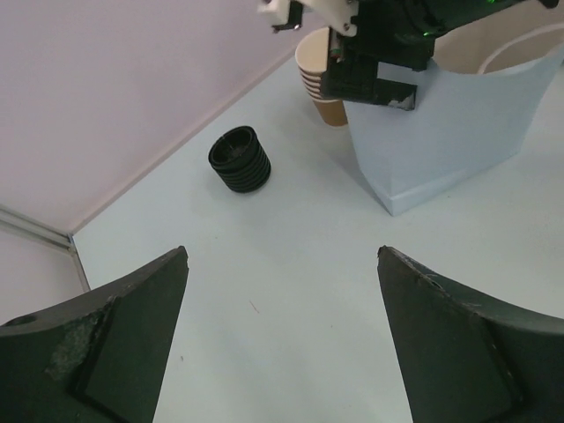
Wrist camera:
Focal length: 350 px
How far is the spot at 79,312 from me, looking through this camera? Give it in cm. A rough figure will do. Around 8 cm
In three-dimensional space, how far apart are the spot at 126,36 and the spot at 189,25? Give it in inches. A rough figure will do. Around 4 in
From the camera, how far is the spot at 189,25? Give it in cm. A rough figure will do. Around 61 cm
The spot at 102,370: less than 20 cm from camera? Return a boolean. True
